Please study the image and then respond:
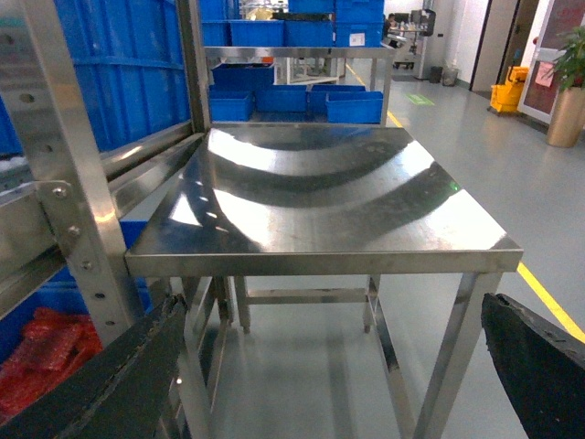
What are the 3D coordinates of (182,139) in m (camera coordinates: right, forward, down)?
(-0.293, 0.916, -0.222)

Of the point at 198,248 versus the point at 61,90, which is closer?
the point at 61,90

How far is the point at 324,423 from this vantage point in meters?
1.094

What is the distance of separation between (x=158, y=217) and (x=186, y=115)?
562 millimetres

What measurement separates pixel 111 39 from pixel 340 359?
113.8 centimetres

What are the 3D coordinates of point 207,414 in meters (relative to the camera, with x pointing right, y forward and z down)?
(-0.192, 0.766, 0.390)

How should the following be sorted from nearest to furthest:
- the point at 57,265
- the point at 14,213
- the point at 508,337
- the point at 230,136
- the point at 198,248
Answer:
the point at 508,337 < the point at 14,213 < the point at 57,265 < the point at 198,248 < the point at 230,136

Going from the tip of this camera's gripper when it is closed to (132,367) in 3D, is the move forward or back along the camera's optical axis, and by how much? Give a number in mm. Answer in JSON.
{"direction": "back", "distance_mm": 29}

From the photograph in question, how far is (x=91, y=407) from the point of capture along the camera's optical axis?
62 millimetres

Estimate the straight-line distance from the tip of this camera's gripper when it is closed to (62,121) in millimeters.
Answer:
374

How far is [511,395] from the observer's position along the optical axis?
0.090 m

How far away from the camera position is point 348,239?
0.528 meters

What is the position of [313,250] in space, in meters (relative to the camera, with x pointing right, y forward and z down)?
(0.018, 0.504, 0.030)

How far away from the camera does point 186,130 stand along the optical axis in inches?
38.13

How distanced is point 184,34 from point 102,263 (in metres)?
0.674

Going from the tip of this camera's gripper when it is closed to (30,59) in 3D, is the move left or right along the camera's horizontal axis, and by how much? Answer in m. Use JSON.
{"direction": "left", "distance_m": 0.246}

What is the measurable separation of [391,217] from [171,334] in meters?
0.530

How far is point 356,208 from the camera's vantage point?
614 mm

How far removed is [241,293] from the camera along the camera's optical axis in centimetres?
127.2

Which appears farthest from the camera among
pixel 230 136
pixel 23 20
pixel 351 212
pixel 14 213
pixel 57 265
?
pixel 230 136

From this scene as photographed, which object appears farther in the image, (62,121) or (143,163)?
(143,163)

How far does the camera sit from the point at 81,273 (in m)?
0.448

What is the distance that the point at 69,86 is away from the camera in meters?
0.365

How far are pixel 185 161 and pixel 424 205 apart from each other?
1.730 feet

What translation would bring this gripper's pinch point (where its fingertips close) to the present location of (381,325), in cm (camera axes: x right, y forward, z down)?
(25.4, 108.0, 28.9)

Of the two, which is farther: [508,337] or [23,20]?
[23,20]

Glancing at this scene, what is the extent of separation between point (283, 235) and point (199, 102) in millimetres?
598
